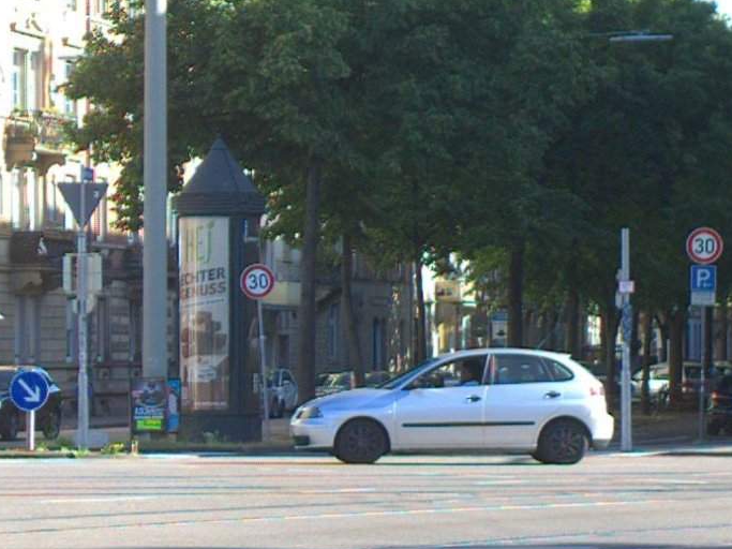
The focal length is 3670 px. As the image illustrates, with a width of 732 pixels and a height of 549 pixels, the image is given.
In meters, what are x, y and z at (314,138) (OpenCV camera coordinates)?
(-0.99, -2.59, 70.74)

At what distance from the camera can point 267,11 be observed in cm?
6773

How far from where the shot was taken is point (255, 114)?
72.4 meters

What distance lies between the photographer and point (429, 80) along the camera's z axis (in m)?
68.7

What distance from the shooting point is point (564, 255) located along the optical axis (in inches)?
3149

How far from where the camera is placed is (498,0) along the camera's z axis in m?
69.0

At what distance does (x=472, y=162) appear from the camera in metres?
74.7

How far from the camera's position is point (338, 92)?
68080 mm

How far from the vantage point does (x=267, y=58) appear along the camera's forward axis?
67.4m

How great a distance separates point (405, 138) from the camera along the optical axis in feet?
244

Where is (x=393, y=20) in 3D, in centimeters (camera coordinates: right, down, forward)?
(51, -474, 6937)
